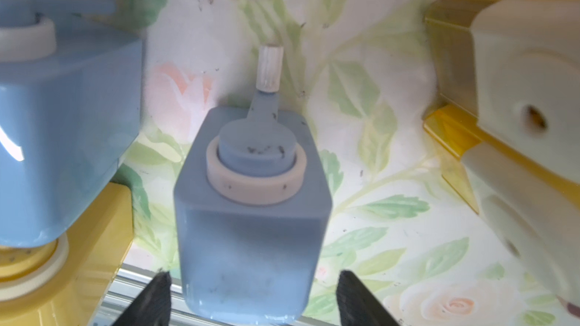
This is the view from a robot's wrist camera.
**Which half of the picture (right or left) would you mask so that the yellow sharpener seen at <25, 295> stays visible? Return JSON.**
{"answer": "right"}

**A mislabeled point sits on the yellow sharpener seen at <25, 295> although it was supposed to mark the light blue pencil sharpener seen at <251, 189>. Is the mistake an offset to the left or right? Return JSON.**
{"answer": "left"}

